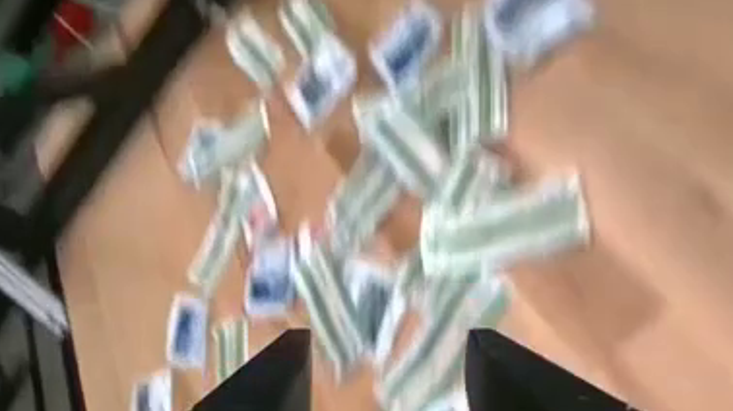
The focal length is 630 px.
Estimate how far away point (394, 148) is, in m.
0.370
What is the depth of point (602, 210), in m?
0.284
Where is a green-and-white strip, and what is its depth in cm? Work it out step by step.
Pixel: (526, 225)
Opposite edges: (422, 248), (586, 210)
Apparent size = √((586 − 422)² + (248 − 210)²) = 168 px
Physical size ≈ 8.6 cm
Depth = focal length × physical size / apparent size = 630 × 8.6 / 168 = 32.2 cm
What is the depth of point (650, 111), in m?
0.281
